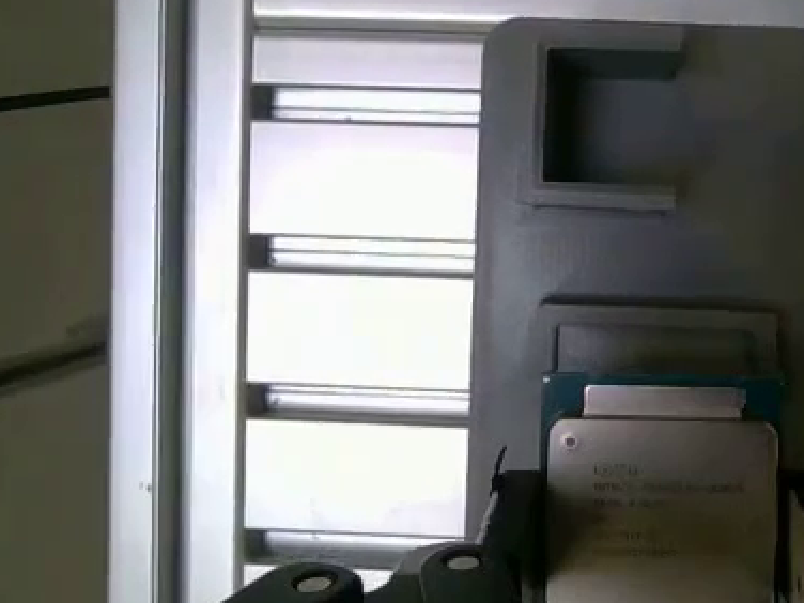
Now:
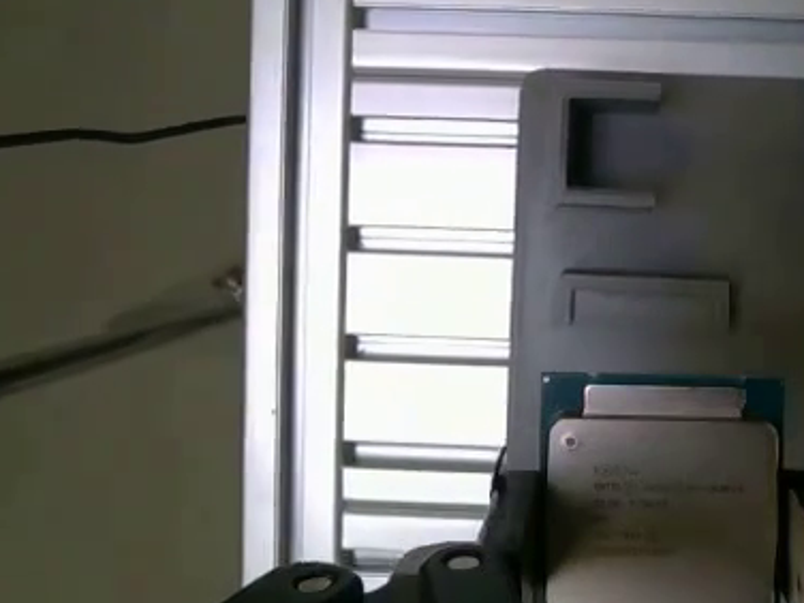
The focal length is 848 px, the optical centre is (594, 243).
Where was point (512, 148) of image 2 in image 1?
[474, 128]
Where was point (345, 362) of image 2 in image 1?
[247, 420]
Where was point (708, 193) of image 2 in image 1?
[746, 190]
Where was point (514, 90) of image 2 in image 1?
[477, 48]
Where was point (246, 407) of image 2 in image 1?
[114, 480]
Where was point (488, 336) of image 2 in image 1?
[439, 386]
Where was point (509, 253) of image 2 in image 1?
[470, 270]
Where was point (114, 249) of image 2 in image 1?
[77, 253]
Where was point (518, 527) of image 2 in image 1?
on the gripper
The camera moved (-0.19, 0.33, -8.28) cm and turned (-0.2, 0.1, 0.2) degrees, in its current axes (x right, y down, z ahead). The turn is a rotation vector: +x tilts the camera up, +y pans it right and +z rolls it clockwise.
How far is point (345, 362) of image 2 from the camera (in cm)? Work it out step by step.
Same point in image 1: (247, 420)
Lens distortion: small
Without the rotation = (247, 420) rotated by (0.2, -0.1, -0.2) degrees = (246, 418)
Disparity in x = 246 − 345 = -99 px
Pixels from centre = 246 − 594 = -348 px
Depth = (focal length × move right − pixels from centre × move ahead) ÷ disparity = (848 × (-0.19) − (-348) × (-8.28)) ÷ (-99) = (-161.12 − 2881.44) ÷ (-99) = -3042.56 ÷ (-99) = 30.7 cm
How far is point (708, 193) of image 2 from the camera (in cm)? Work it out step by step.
Same point in image 1: (746, 190)
Lens distortion: small
Without the rotation = (746, 190) rotated by (0.2, -0.1, -0.2) degrees = (744, 187)
Disparity in x = 744 − 708 = 36 px
Pixels from centre = 744 − 594 = 150 px
Depth = (focal length × move right − pixels from centre × move ahead) ÷ disparity = (848 × (-0.19) − 150 × (-8.28)) ÷ 36 = (-161.12 − (-1242)) ÷ 36 = 1080.88 ÷ 36 = 30.0 cm
